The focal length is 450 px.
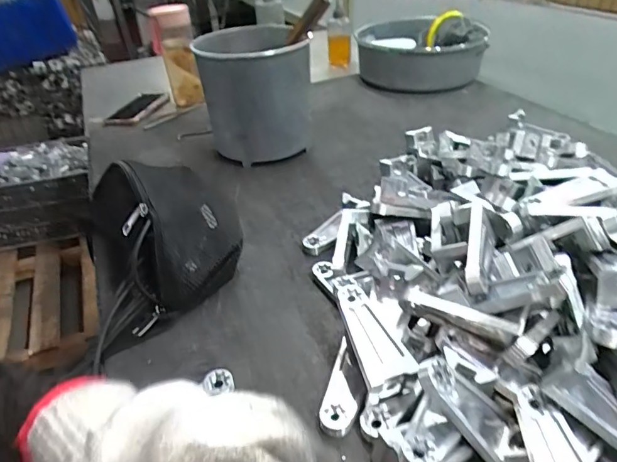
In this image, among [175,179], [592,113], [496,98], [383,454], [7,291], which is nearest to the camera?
[383,454]

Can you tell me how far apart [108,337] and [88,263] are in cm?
123.8

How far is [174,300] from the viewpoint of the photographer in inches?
17.86

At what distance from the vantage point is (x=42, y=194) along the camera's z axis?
1557mm

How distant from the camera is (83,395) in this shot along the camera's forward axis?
0.253 m

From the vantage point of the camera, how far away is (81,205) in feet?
5.342

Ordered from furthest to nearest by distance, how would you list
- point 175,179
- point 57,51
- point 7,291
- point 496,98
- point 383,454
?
point 57,51 > point 7,291 > point 496,98 > point 175,179 > point 383,454

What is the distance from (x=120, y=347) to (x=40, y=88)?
7.375 feet

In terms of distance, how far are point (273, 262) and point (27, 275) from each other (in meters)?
1.406

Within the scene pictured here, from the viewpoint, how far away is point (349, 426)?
1.144 feet

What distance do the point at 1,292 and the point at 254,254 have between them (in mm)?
1393

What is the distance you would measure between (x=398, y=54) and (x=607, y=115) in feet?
4.557

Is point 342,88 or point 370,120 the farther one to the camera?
point 342,88

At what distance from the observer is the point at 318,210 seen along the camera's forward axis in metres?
0.616

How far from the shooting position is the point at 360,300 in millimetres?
396

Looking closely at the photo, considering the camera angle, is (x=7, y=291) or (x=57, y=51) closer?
(x=7, y=291)

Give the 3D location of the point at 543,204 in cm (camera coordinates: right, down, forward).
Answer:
(23.7, -2.7, 45.8)

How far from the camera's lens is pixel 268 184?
2.219ft

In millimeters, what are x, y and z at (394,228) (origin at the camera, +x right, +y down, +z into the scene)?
(98, -3, 517)

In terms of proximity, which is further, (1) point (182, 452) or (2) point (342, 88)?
(2) point (342, 88)

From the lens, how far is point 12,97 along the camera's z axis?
2187mm

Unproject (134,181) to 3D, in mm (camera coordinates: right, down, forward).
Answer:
(-187, -53, 485)

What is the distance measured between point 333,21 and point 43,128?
6.019 ft
